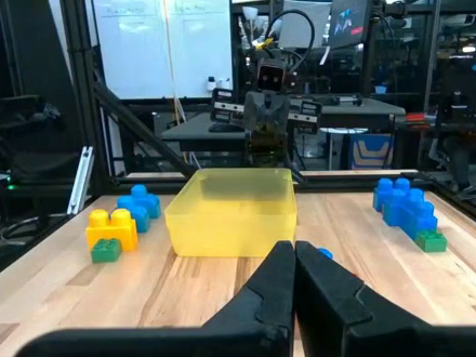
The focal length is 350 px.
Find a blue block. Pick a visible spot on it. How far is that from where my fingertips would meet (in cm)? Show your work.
Where the fingertips would meet: at (297, 255), depth: about 10.9 cm
Blue block: at (124, 201), depth: about 57.2 cm
Ahead = object depth - fingertip depth = 57.2 - 10.9 = 46.3 cm
Right of the fingertips: about -23.6 cm
Down from the fingertips: about -0.8 cm
Distance = sqrt(ahead^2 + right^2 + down^2) = sqrt(46.3^2 + (-23.6)^2 + (-0.8)^2) = 52.0 cm
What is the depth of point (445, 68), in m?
2.122
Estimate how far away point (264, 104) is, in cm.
52.8
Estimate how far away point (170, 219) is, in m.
0.486
